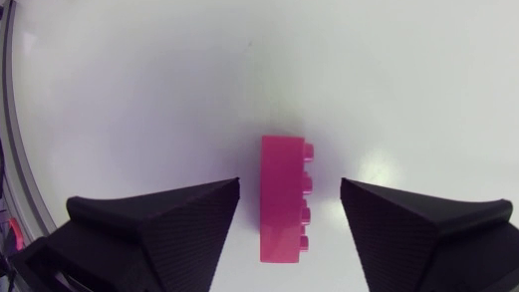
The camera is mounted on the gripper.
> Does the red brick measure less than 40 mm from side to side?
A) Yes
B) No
A) Yes
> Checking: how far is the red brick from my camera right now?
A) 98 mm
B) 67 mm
A) 98 mm
